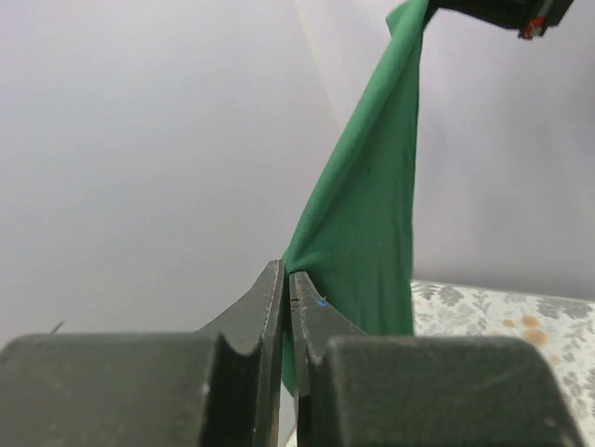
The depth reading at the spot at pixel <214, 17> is 59.7 centimeters.
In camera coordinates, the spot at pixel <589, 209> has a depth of 65.9 centimeters.
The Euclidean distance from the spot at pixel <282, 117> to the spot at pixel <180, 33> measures 24.2 centimeters.
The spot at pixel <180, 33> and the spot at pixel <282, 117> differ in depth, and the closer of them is the spot at pixel <180, 33>.
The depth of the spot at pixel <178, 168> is 56.9 centimeters.
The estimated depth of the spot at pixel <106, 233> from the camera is 50.0 centimeters.
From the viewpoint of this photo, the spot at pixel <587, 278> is 73.3 centimeters away.
